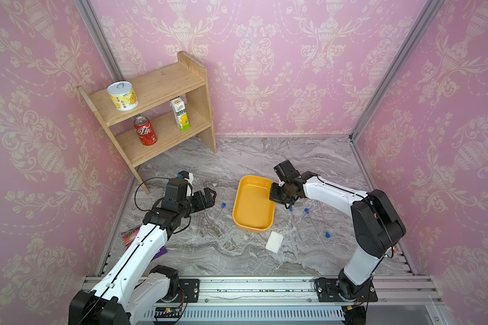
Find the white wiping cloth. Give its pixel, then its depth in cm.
(275, 240), 86.3 cm
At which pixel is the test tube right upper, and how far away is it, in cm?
(306, 210), 95.2 cm
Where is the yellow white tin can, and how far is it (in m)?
(122, 94), 0.672 m
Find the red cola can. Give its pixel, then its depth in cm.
(143, 125), 82.1 cm
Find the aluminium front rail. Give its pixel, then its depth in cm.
(213, 290), 76.8 cm
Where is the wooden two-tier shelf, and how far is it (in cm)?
(143, 115), 115.6 cm
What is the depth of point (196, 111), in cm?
103.8
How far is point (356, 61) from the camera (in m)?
0.92
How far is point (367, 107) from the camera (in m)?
1.10
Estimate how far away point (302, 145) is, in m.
1.20
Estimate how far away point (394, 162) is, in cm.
95.8
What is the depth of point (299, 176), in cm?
69.7
